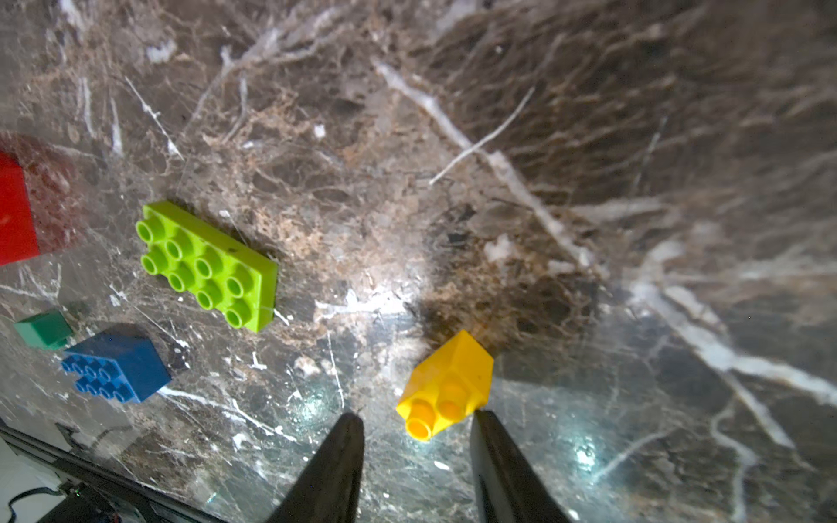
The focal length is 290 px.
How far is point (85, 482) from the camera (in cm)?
35.1
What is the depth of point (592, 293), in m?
0.087
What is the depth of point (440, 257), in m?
0.099
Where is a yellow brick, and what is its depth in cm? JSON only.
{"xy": [446, 385], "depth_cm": 9.1}
